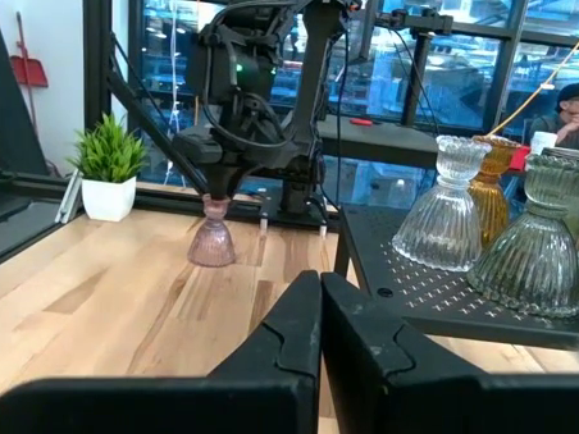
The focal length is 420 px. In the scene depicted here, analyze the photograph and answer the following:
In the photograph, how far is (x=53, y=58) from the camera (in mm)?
2661

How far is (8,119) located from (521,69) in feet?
10.423

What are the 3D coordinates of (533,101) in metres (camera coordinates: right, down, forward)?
(1.685, -0.796, 2.865)

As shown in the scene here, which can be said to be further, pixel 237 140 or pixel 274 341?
pixel 237 140

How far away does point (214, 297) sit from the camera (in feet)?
1.605

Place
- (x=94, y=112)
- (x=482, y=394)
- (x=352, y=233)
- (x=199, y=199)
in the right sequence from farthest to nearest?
1. (x=199, y=199)
2. (x=94, y=112)
3. (x=352, y=233)
4. (x=482, y=394)

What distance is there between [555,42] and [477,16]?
555mm

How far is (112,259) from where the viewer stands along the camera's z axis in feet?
1.807

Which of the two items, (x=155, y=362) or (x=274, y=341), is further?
(x=155, y=362)

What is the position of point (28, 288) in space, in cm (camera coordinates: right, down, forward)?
(-29.0, 8.0, 45.7)

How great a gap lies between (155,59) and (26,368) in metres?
3.084

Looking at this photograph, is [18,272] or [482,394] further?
[18,272]

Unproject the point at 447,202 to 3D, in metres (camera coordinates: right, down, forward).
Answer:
(0.118, -0.010, 0.311)

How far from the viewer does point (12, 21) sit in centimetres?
260.2

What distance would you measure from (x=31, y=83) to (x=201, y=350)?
9.819ft

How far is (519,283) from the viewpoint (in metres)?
0.258

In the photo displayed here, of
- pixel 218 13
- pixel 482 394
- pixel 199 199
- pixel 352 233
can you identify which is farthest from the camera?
pixel 199 199

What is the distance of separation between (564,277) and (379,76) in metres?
2.729

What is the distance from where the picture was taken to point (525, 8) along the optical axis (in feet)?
9.015

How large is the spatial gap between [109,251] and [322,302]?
21.58 inches

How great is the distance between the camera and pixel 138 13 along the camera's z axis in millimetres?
2960

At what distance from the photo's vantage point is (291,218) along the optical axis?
753 mm

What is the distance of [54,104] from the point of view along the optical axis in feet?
9.011
